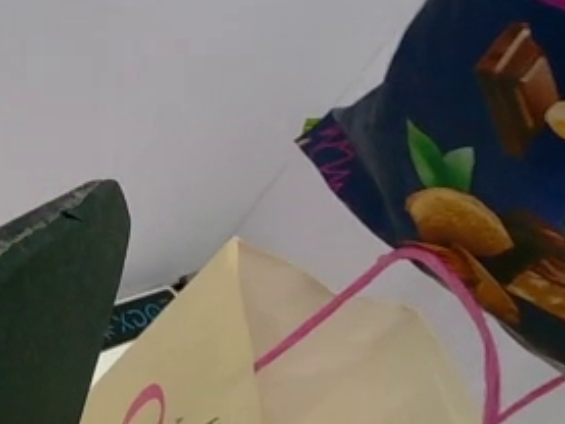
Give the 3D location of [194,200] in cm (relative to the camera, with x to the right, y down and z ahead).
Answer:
(-6.7, -1.0, 63.8)

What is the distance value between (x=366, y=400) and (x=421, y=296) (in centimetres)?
29.3

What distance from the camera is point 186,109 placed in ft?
1.721

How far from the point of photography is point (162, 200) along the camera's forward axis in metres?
0.601

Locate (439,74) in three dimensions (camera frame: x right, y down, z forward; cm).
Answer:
(3.9, -3.4, 19.6)

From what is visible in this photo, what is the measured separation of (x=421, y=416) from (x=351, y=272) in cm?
33.7

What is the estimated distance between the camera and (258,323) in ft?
1.113

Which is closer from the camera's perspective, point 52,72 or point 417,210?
point 417,210

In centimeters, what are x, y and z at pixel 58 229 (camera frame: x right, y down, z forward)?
(-3.4, 0.2, 12.7)

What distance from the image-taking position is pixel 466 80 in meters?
0.192

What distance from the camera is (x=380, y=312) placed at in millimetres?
361

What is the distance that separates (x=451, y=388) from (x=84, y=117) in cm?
25.2

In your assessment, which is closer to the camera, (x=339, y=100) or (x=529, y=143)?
(x=529, y=143)

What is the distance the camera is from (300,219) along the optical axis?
2.332 ft

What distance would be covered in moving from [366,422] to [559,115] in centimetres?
22.4

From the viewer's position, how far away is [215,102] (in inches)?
21.37

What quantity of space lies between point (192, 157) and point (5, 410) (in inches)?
18.77

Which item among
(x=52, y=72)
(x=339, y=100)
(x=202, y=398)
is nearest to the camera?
(x=202, y=398)

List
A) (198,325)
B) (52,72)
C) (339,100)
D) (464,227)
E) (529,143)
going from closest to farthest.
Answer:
(529,143), (464,227), (198,325), (52,72), (339,100)

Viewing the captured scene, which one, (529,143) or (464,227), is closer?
(529,143)

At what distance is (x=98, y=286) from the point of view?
0.145 metres

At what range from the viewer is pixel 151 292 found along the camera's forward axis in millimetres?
706

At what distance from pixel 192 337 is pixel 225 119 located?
287 millimetres
